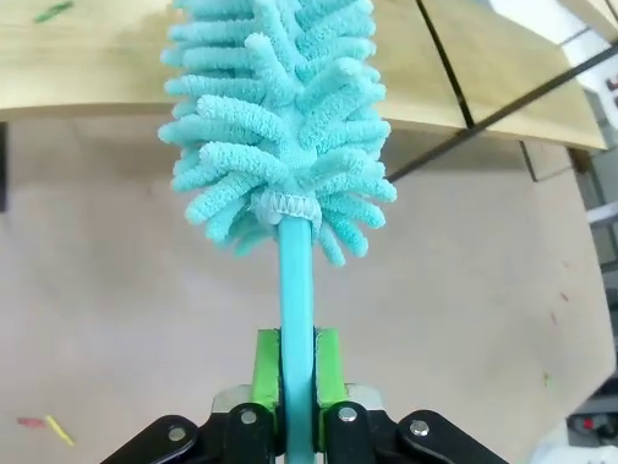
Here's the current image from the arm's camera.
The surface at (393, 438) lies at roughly 10 cm from the camera.
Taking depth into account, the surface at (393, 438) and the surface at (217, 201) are 8 cm apart.
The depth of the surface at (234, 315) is 40 cm.
